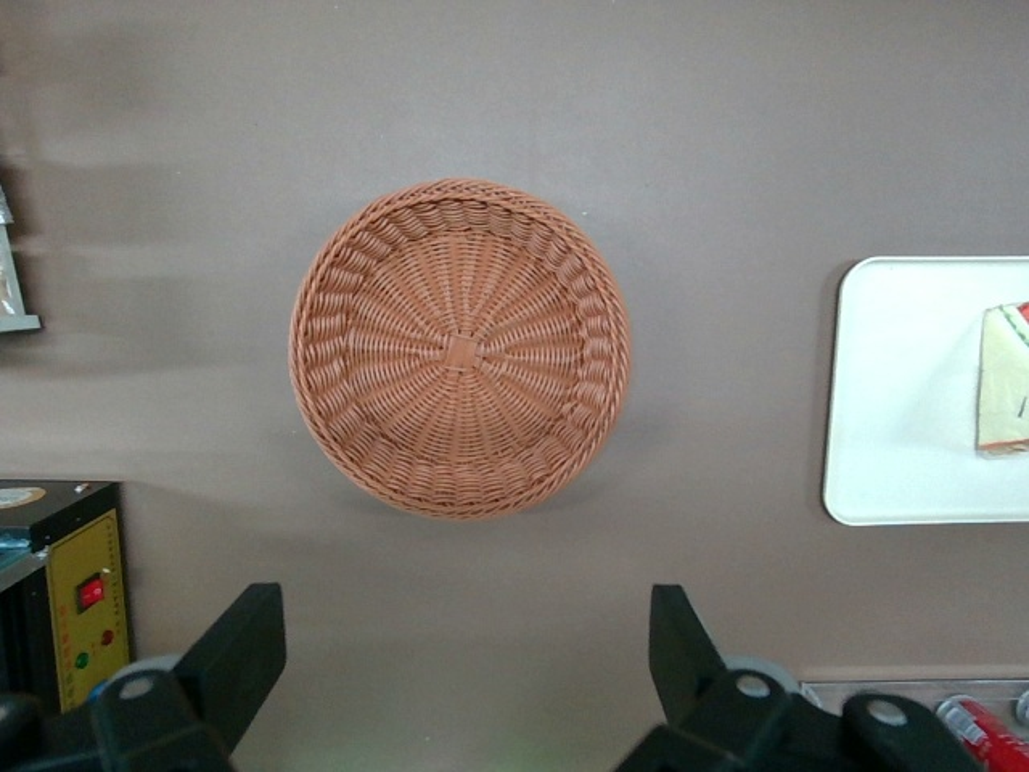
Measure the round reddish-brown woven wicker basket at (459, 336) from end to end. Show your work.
Actual size ≈ 28.9 cm
Edges: (298, 296), (620, 403)
Size in the image = sqrt((620 - 298)^2 + (403 - 296)^2) = 339 px
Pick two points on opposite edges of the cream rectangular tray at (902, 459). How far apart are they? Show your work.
Actual size ≈ 26.5 cm
Edges: (926, 258), (926, 521)
Size in the image = 521 - 258 = 263 px
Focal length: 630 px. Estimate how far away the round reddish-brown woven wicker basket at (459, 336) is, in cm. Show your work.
Distance from the camera = focal length * actual size / size in the image = 630 * 28.9 / 339 = 53.7 cm
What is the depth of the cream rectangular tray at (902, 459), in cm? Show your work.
Distance from the camera = focal length * actual size / size in the image = 630 * 26.5 / 263 = 63.5 cm
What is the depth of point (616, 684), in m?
0.656
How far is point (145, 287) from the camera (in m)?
0.571
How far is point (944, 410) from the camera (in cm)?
61.4
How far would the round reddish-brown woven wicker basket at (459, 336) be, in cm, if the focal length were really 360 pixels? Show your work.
Distance from the camera = focal length * actual size / size in the image = 360 * 28.9 / 339 = 30.7 cm
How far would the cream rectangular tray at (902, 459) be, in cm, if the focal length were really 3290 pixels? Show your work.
Distance from the camera = focal length * actual size / size in the image = 3290 * 26.5 / 263 = 331.5 cm
